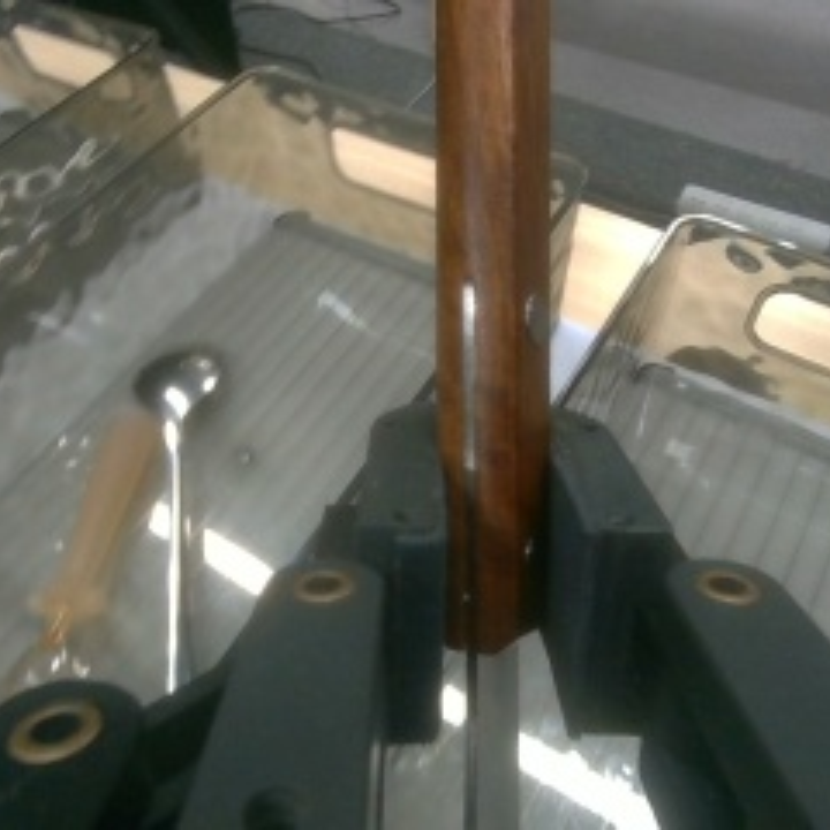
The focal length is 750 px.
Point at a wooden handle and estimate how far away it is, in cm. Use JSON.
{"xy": [70, 600], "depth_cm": 24.2}
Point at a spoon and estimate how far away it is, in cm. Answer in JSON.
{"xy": [178, 382], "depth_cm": 29.4}
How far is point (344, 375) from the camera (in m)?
0.31
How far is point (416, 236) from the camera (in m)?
0.34
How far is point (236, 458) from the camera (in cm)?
29.1
